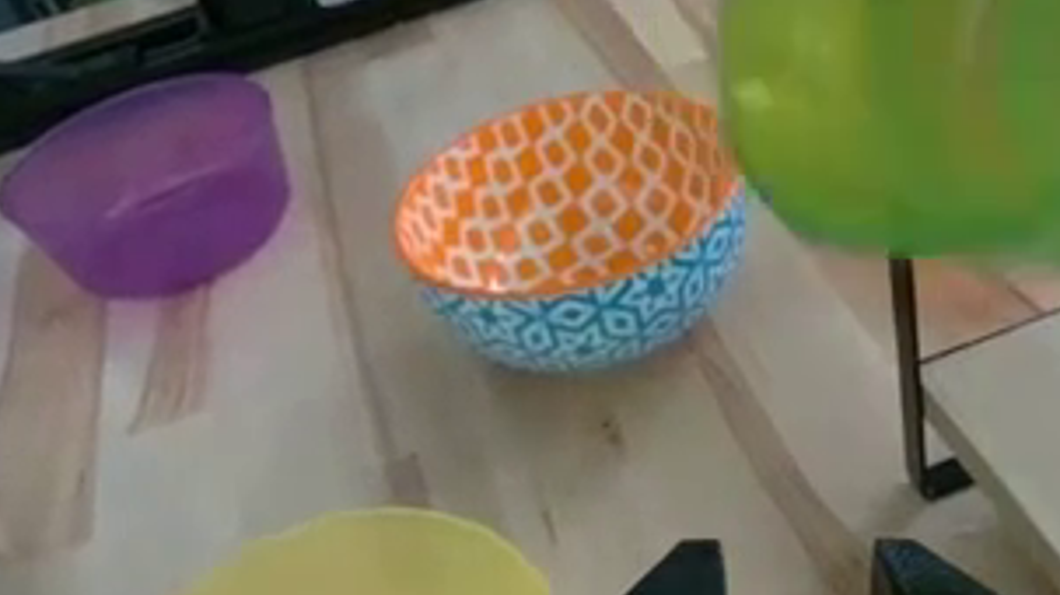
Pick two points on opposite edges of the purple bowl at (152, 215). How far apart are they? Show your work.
True size ≈ 10.6 cm
Opposite edges: (27, 234), (279, 149)
Size in pixels = √((279 − 27)² + (234 − 149)²) = 266 px
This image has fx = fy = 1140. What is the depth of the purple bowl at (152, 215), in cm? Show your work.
Depth = focal length × true size ÷ size in pixels = 1140 × 10.6 ÷ 266 = 45.4 cm
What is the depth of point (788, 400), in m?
0.366
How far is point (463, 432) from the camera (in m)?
0.382
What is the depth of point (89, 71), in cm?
60.4
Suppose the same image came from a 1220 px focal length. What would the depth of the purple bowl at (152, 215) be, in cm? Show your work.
Depth = focal length × true size ÷ size in pixels = 1220 × 10.6 ÷ 266 = 48.6 cm
